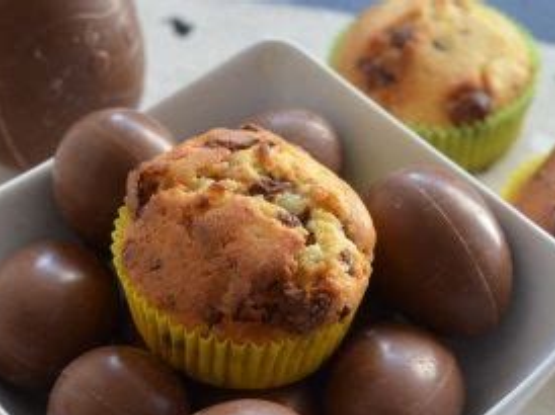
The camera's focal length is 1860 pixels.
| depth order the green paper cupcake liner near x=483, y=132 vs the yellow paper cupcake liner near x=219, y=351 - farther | the green paper cupcake liner |
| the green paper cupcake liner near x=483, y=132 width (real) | 6 centimeters |
